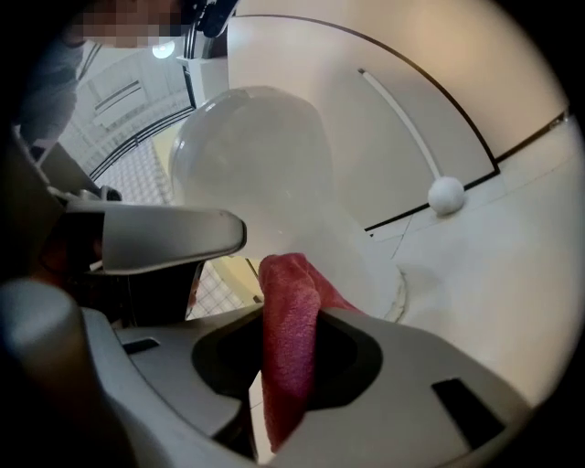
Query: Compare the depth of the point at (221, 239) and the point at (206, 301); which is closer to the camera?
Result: The point at (221, 239)
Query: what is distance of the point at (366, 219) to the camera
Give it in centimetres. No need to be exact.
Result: 62 cm
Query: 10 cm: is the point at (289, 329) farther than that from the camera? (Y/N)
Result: N
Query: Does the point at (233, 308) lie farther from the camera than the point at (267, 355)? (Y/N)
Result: Y
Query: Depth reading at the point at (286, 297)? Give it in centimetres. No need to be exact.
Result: 8 cm
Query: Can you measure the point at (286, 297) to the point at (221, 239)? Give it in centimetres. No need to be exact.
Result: 5 cm
